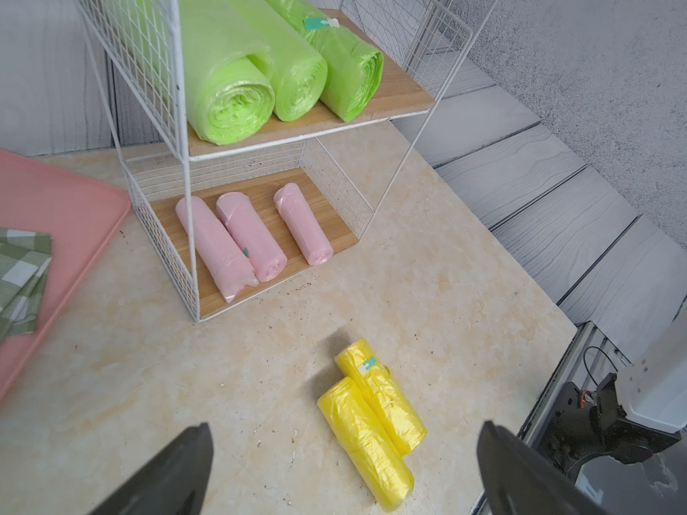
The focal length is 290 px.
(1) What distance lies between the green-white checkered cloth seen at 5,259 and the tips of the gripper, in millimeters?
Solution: My estimate: 432 mm.
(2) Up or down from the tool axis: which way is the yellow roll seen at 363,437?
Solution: In the end effector's frame, pointing straight at the yellow roll seen at 363,437 requires the gripper to move down.
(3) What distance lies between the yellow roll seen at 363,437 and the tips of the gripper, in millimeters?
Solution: My estimate: 268 mm.
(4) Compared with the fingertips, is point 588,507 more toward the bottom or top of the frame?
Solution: Point 588,507 is closer to the bottom edge than the fingertips.
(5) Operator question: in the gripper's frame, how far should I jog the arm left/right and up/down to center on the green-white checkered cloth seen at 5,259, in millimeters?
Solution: It's 363 mm left and 48 mm down in the gripper's frame.
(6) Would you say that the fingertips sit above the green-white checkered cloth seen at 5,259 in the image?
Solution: No.
